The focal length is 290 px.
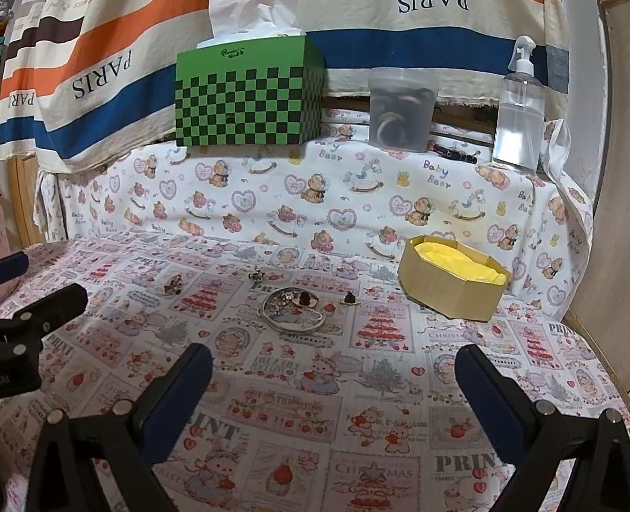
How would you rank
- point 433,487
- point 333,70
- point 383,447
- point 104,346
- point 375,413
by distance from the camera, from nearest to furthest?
point 433,487
point 383,447
point 375,413
point 104,346
point 333,70

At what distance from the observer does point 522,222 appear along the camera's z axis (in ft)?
0.97

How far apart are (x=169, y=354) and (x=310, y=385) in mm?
112

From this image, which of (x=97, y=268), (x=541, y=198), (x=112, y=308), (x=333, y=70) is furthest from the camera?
(x=333, y=70)

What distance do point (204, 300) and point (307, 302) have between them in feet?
0.33

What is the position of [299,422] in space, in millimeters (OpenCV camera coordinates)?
(-11, 103, 156)

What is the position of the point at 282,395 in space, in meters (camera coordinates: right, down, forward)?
(-0.023, 0.091, 0.172)

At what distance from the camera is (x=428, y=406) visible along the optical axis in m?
0.16

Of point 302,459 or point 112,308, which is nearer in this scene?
point 302,459

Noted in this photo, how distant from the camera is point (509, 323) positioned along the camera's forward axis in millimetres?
251

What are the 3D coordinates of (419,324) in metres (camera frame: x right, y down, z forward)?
(0.094, 0.062, 0.242)

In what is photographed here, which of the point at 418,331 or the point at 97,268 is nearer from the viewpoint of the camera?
the point at 418,331

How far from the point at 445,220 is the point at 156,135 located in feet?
1.45

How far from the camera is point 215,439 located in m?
0.14

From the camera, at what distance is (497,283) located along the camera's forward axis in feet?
0.81

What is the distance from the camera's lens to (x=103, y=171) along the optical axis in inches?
15.65

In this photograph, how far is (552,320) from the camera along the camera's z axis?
0.25 meters

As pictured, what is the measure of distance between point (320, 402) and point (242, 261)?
0.708ft

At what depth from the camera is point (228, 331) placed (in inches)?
8.98

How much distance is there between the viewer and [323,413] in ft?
0.53

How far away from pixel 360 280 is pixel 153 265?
9.96 inches

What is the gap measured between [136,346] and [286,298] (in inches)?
5.83
